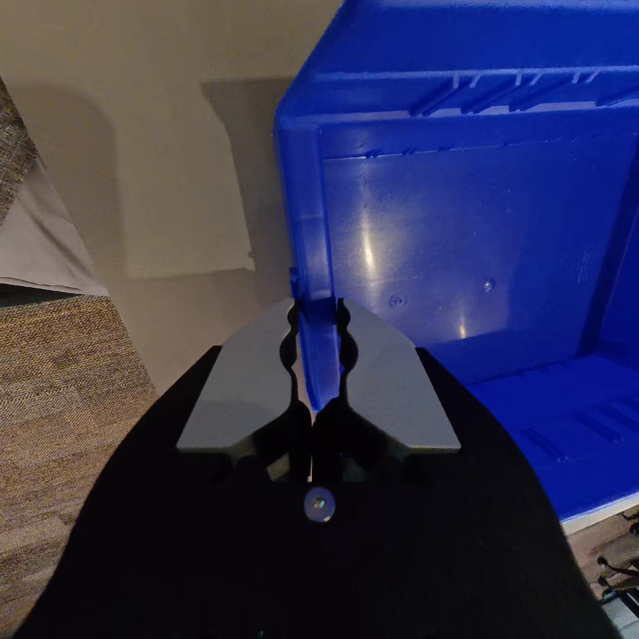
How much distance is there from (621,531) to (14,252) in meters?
3.871

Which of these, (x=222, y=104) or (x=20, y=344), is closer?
(x=222, y=104)

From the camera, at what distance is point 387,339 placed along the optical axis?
0.099m

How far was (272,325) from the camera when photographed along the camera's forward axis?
0.105 meters

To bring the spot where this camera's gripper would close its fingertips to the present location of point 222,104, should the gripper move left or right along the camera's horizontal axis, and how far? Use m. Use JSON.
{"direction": "left", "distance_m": 0.048}

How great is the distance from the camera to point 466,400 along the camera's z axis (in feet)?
0.248

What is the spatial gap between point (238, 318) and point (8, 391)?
3.715 ft

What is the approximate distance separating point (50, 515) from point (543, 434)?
1.558 meters

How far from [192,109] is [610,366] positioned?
0.368 meters

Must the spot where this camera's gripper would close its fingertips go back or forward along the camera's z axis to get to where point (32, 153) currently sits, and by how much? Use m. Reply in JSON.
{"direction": "forward", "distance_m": 0.073}

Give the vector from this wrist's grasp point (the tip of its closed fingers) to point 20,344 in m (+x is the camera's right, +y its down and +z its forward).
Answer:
(-0.875, 0.081, 0.640)

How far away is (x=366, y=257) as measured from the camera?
0.565 ft

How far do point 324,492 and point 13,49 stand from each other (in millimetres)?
203

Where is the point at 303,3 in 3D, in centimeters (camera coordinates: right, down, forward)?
(-0.8, -15.0, 12.7)

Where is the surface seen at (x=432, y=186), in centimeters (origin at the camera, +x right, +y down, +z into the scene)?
(7.0, -8.2, 16.6)

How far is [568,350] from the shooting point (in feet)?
0.809

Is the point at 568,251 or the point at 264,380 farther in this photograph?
the point at 568,251

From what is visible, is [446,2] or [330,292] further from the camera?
[330,292]

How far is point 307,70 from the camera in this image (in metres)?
0.078

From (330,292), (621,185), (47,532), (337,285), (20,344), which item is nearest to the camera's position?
(330,292)

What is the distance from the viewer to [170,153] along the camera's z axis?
0.135 meters

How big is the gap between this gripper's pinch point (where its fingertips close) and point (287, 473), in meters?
0.124

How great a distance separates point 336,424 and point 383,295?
0.090 metres

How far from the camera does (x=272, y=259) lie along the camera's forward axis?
165 millimetres

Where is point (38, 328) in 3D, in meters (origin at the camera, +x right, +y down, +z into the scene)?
(-0.818, 0.026, 0.782)

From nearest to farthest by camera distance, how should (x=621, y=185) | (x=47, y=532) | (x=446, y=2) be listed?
(x=446, y=2)
(x=621, y=185)
(x=47, y=532)

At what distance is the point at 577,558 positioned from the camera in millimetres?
2218
